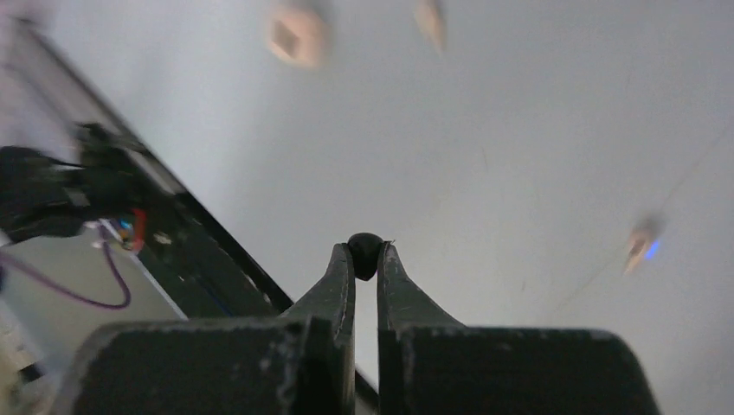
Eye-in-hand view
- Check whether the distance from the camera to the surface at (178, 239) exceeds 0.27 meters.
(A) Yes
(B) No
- A
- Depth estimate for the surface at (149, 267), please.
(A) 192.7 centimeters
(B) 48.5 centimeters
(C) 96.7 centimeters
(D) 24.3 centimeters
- B
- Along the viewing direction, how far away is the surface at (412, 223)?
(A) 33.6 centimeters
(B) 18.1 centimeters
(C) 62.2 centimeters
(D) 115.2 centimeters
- A
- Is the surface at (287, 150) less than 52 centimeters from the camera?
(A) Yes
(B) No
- A
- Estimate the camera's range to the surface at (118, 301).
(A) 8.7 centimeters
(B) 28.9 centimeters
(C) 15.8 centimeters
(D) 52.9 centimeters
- D
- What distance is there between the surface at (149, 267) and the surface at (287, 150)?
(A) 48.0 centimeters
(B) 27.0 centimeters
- B
